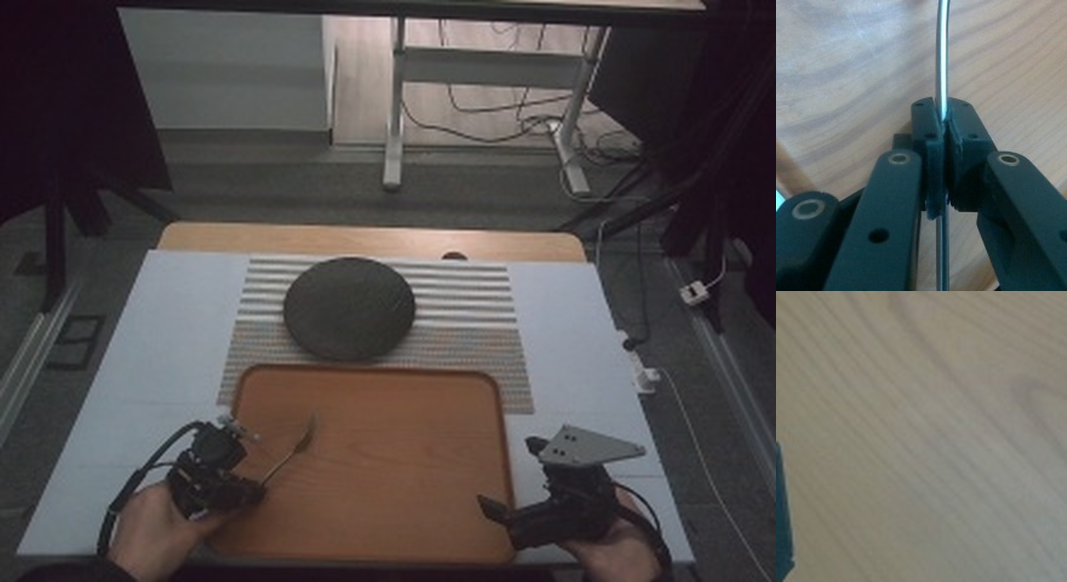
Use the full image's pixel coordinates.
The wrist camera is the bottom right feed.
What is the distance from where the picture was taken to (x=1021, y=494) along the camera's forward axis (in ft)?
0.650

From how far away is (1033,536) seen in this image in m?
0.188

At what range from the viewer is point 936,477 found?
0.210m

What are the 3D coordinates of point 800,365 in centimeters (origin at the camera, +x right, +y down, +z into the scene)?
(-5.8, -3.5, 25.9)

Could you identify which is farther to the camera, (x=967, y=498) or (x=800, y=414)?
(x=800, y=414)

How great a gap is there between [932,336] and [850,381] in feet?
0.149

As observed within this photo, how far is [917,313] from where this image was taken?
0.264m

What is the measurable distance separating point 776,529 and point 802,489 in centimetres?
13.3

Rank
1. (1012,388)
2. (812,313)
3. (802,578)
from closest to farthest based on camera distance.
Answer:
(802,578)
(1012,388)
(812,313)

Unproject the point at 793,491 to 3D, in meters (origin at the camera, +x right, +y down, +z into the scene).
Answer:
(-0.052, 0.023, 0.220)

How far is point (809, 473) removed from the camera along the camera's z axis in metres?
0.224

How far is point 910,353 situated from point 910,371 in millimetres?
12

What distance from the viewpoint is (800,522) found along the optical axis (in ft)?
0.695

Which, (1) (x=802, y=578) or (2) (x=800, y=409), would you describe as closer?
(1) (x=802, y=578)

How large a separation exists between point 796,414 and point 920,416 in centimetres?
5.8

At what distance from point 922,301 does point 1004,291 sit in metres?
0.043

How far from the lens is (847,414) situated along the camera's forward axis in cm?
23.7

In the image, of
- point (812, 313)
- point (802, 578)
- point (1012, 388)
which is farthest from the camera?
point (812, 313)

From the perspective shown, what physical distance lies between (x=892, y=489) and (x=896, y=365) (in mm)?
66

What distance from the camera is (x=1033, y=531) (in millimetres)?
189

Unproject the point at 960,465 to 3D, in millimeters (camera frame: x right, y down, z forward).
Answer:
(17, 12, 211)

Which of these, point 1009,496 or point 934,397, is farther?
point 934,397

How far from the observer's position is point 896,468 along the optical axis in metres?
0.216
